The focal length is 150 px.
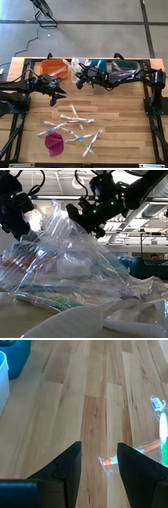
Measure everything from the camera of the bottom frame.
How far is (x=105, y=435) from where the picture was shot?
0.832 ft

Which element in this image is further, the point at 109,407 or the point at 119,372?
the point at 119,372

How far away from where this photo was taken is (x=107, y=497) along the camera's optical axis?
198mm

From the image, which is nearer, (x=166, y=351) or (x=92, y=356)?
(x=92, y=356)

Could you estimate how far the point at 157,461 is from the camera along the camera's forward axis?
0.24 meters

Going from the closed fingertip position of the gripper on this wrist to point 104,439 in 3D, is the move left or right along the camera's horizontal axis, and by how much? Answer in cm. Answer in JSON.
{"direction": "right", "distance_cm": 2.2}

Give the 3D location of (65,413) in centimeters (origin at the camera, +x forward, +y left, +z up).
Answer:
(26.6, 3.1, 1.8)

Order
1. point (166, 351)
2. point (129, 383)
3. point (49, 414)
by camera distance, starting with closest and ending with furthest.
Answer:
point (49, 414) → point (129, 383) → point (166, 351)

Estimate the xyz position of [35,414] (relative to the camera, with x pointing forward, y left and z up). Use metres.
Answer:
(0.255, 0.081, 0.017)

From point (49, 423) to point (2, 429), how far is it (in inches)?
2.75

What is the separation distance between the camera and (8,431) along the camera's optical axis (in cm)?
22.8

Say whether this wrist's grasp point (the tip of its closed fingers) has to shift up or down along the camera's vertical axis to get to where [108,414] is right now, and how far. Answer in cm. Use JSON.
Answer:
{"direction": "up", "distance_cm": 3.9}

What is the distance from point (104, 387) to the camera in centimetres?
32.3

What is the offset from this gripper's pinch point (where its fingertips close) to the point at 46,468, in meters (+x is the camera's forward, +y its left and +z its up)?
(-0.041, 0.029, 0.000)

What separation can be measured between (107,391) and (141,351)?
231mm

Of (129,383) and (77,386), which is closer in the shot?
(77,386)

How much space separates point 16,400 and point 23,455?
0.347 feet

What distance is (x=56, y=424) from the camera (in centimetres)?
25.0

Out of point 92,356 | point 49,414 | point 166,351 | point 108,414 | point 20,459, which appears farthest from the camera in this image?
point 166,351

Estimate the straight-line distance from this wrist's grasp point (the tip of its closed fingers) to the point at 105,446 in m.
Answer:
0.14

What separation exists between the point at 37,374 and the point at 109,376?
0.16 m

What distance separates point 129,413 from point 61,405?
0.13m

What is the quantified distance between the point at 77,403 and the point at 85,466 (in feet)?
0.40

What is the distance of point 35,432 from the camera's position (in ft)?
0.77

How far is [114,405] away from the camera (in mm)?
296

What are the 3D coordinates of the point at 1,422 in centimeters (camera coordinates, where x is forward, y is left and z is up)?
(23.4, 12.7, 0.2)

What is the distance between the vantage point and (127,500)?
0.20 m
